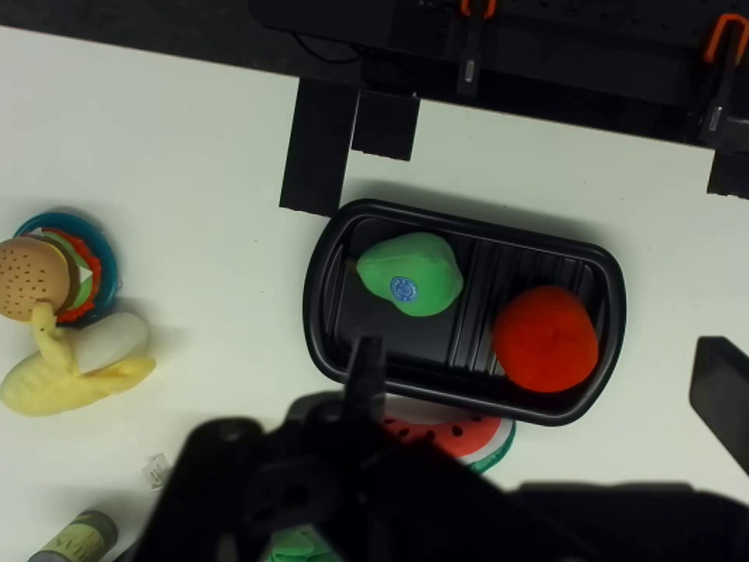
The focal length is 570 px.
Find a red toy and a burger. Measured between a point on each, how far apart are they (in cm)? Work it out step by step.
Red toy: pixel (547, 339), depth ≈ 41.5 cm
Burger: pixel (26, 277), depth ≈ 43.3 cm
Offset in the image plane ≈ 39.2 cm
Depth offset = 43.3 − 41.5 = 1.8 cm
Distance = √(offset in the image plane² + depth offset²) = √(39.2² + 1.8²) = 39.2 cm
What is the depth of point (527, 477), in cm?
51.1
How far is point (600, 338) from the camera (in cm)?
46.3
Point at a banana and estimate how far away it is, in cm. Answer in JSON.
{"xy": [52, 382], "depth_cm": 45.6}
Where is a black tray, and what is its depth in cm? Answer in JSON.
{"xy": [475, 305], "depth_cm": 48.2}
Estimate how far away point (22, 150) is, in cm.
48.6
